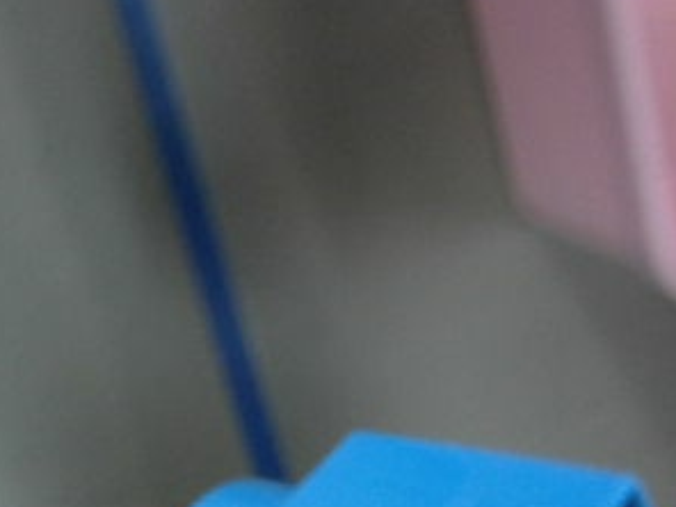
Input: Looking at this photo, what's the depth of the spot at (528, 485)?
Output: 4.6 in
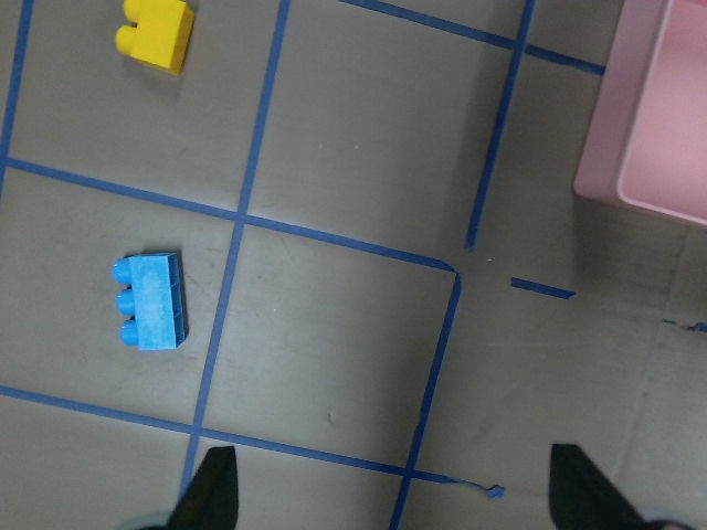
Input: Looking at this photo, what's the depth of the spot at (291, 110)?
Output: 20.4 in
